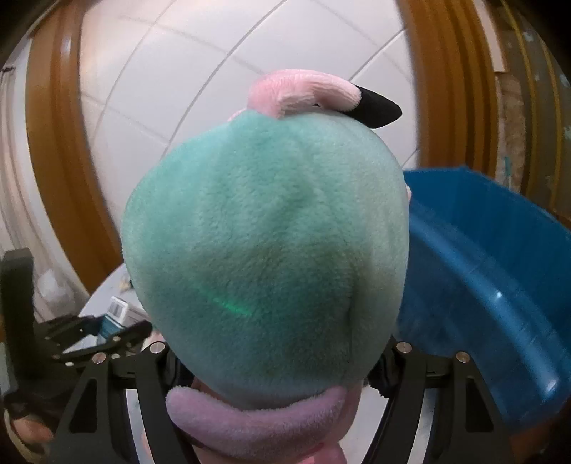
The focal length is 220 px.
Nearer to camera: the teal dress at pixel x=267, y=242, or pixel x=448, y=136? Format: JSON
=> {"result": "teal dress at pixel x=267, y=242"}
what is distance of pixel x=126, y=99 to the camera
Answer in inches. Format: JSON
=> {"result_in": 23.3}
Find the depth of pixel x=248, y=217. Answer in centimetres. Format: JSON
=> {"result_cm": 5.2}
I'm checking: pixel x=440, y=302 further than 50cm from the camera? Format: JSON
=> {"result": false}
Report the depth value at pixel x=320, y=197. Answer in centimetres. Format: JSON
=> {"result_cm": 5.4}
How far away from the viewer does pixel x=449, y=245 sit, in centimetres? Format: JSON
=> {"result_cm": 20.9}
